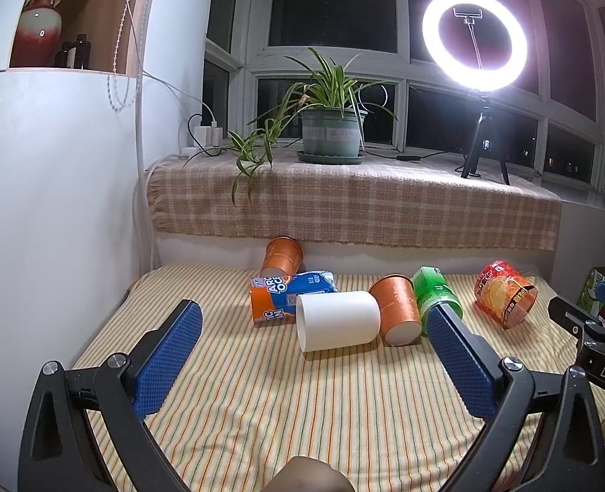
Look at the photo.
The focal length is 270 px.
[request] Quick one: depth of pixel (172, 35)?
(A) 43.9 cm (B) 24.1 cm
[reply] (A) 43.9 cm
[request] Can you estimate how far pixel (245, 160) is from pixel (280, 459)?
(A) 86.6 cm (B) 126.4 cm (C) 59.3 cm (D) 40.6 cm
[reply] (D) 40.6 cm
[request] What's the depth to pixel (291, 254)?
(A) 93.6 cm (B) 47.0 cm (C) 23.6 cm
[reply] (B) 47.0 cm
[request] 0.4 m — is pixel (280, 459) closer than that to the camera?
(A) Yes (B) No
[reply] (A) Yes
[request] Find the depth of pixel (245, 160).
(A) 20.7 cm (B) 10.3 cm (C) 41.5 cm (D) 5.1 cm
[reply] (C) 41.5 cm
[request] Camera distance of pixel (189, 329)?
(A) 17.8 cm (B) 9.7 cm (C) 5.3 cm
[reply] (B) 9.7 cm
